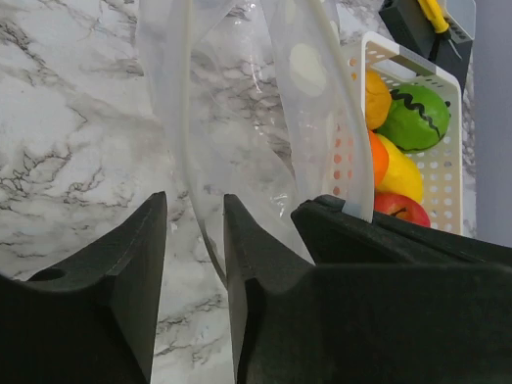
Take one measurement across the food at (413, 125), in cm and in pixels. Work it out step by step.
Physical span ≈ 7.8 cm
Opposite edges: (405, 152), (427, 87)
Span in pixels = √((427 - 405)² + (152 - 87)²) = 69 px
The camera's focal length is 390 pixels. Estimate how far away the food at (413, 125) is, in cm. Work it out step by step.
Distance = focal length · physical span / span in pixels = 390 · 7.8 / 69 = 44.1 cm
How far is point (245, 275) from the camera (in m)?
0.075
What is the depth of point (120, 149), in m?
0.289
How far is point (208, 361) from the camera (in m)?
0.323
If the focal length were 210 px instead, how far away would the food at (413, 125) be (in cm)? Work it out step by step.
Distance = focal length · physical span / span in pixels = 210 · 7.8 / 69 = 23.7 cm
